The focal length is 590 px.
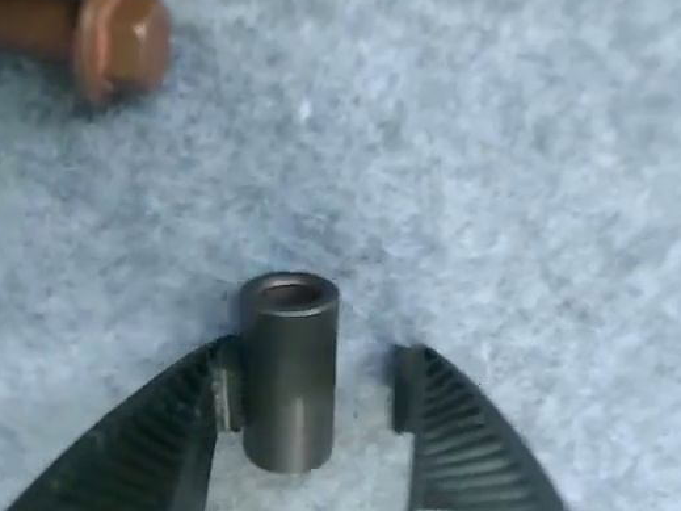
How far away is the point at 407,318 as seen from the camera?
0.120 metres

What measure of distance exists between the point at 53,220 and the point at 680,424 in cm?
13.6

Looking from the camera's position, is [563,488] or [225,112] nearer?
[225,112]

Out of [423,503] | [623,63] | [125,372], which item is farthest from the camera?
[125,372]

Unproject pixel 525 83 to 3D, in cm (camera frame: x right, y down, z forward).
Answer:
(3.2, -3.0, 10.4)

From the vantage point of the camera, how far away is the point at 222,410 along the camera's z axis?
0.110m

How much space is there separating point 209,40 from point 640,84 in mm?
75

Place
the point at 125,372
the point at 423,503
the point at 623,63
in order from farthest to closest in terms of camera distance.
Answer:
the point at 125,372, the point at 623,63, the point at 423,503

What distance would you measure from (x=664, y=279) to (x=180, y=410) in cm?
9.4

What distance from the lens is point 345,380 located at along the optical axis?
12.5 centimetres

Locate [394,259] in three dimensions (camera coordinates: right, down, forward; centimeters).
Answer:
(1.0, 0.1, 11.6)

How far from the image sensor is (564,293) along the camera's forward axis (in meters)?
0.119

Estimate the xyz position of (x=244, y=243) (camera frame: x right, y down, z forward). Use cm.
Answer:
(-1.9, -0.2, 11.4)

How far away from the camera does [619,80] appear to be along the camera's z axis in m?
0.105

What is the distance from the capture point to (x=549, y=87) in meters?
0.105

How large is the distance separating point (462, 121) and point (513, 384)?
5.6cm

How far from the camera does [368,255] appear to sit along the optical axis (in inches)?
4.54

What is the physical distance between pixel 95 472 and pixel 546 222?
8.8 cm

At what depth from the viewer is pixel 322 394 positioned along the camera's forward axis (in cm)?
11.0

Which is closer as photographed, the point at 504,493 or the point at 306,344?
the point at 504,493

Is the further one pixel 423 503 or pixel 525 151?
pixel 525 151

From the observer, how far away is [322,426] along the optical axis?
4.44 inches

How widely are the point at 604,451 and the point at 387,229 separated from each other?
0.070m
